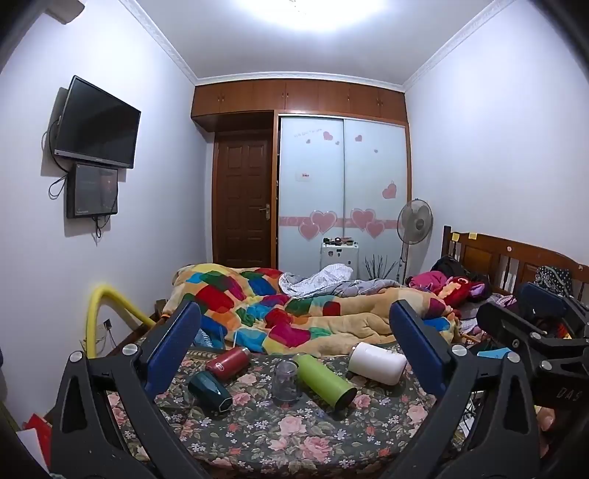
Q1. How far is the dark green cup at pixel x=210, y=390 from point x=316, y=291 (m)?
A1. 0.836m

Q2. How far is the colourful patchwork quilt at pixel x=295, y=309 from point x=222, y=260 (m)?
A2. 2.333m

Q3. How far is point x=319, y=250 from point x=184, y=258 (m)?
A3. 1.546m

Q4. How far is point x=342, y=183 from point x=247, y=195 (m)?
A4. 1.322m

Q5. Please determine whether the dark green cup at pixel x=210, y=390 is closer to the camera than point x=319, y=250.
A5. yep

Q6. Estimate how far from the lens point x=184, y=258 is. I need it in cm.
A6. 238.1cm

